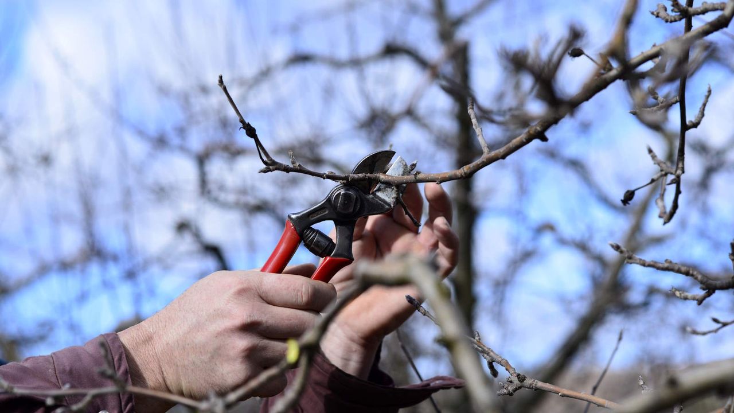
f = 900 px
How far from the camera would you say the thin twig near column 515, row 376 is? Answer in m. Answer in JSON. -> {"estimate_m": 0.611}
